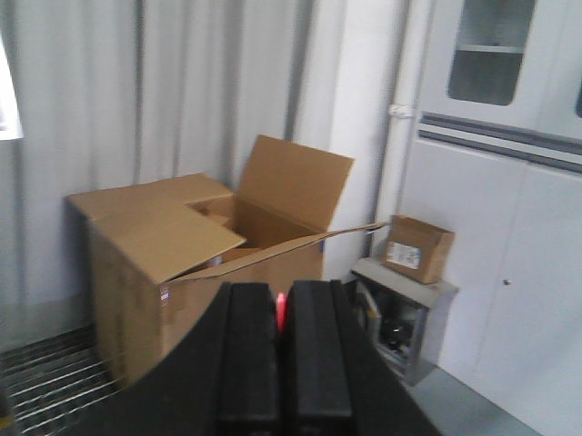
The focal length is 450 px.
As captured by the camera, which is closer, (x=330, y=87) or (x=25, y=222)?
(x=25, y=222)

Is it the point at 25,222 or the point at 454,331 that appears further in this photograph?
the point at 454,331

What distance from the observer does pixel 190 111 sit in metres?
1.505

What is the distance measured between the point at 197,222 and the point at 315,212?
32.6 cm

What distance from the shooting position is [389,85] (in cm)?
181.7

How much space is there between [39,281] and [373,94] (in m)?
1.350

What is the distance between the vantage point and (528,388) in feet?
4.819

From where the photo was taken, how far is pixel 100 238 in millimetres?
1127

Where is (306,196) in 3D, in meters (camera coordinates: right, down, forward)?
(0.074, -0.002, 1.268)

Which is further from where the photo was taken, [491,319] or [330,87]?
[330,87]

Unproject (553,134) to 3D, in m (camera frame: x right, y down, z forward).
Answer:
(0.786, -0.180, 1.309)

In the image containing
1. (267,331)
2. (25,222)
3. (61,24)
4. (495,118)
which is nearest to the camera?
(267,331)

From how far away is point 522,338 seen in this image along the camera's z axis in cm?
146.1

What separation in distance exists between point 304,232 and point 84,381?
2.425 ft

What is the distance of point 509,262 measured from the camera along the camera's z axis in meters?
1.461

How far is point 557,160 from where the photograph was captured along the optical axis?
1308 millimetres

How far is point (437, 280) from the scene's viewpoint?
163.4 cm

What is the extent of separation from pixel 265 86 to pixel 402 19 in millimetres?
618

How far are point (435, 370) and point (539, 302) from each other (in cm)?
50.9

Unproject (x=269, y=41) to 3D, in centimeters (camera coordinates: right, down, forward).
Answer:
(-3.7, -52.8, 152.4)

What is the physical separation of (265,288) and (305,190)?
1168 mm

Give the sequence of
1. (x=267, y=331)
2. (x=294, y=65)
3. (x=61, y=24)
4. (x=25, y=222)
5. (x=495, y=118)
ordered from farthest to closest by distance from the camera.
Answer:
1. (x=294, y=65)
2. (x=495, y=118)
3. (x=25, y=222)
4. (x=61, y=24)
5. (x=267, y=331)

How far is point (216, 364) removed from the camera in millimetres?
78
